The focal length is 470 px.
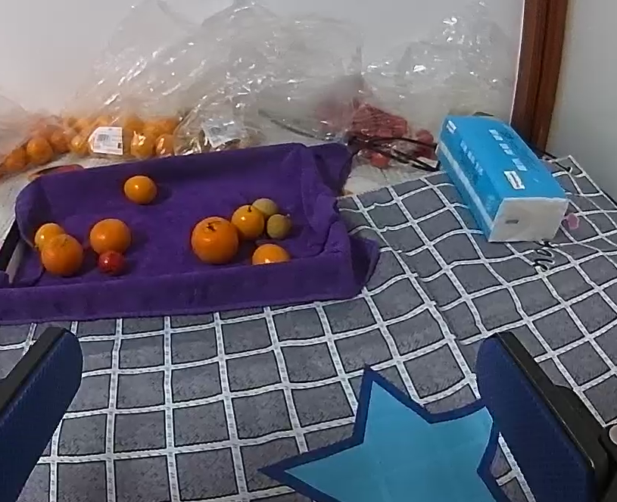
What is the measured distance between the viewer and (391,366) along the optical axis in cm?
33.6

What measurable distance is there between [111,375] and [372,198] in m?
0.318

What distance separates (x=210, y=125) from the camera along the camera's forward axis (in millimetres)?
558

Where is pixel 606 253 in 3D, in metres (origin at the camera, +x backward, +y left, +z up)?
(-0.407, -0.305, -0.010)

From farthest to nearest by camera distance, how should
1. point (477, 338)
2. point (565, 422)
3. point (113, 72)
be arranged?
point (113, 72)
point (477, 338)
point (565, 422)

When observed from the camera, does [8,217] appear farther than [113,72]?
No

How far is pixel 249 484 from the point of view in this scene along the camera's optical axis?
0.265 m

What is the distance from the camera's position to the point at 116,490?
25.5 cm

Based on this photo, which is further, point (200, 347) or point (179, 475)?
point (200, 347)

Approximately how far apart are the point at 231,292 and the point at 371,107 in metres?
0.353

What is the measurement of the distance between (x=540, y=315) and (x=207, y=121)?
434mm

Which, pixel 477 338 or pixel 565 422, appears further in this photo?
pixel 477 338

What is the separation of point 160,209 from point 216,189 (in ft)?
0.223

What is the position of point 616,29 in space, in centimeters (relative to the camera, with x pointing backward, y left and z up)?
(-46.4, -41.4, 27.5)

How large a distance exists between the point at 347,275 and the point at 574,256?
0.231 meters

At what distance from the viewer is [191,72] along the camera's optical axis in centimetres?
56.9

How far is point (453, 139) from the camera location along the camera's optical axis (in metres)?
0.488

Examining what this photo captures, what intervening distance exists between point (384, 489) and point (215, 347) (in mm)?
169

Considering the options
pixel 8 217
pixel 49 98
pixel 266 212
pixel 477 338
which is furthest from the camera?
pixel 49 98

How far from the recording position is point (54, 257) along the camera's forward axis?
38.9 cm

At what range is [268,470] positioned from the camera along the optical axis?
27.3 cm

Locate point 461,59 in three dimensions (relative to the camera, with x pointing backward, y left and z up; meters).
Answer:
(-0.557, -0.207, 0.248)

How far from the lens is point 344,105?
540 millimetres
